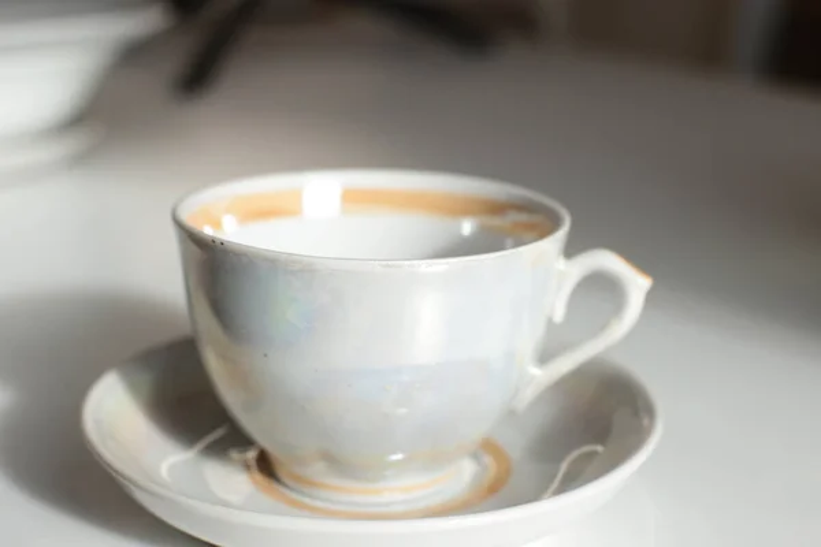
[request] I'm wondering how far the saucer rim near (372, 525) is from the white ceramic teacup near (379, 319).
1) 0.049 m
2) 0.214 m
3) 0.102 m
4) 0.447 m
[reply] 1
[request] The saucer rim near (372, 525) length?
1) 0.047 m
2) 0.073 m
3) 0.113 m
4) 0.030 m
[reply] 3
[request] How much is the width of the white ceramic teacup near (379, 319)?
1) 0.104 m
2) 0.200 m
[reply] 1
